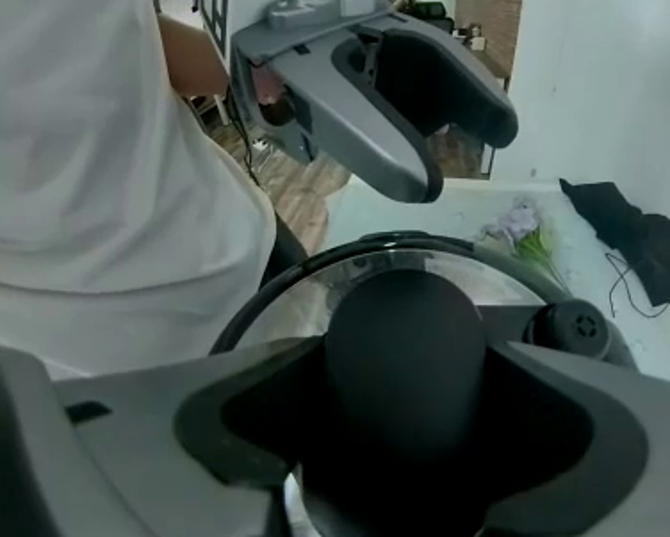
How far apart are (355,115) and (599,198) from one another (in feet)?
1.88

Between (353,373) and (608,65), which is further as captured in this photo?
(608,65)

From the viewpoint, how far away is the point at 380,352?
4.09 inches

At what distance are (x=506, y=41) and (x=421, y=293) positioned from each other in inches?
75.77

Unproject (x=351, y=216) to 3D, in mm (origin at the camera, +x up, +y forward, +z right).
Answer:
(109, 571, 34)

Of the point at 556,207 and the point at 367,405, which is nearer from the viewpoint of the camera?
the point at 367,405

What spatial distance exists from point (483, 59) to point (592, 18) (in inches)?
64.31

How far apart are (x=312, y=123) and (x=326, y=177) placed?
6.486 ft

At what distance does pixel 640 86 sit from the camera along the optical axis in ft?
0.77

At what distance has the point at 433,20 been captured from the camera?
5.988ft

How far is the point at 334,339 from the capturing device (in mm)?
111

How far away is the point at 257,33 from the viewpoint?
0.10 metres

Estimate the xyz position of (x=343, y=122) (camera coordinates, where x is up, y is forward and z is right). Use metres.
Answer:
(0.053, 0.091, 0.001)

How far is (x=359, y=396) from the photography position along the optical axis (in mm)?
100

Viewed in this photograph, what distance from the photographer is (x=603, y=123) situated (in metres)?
0.36

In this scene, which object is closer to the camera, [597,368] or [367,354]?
[597,368]

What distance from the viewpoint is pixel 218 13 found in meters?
0.10

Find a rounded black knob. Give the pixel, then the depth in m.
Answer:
(407,377), 0.098 m
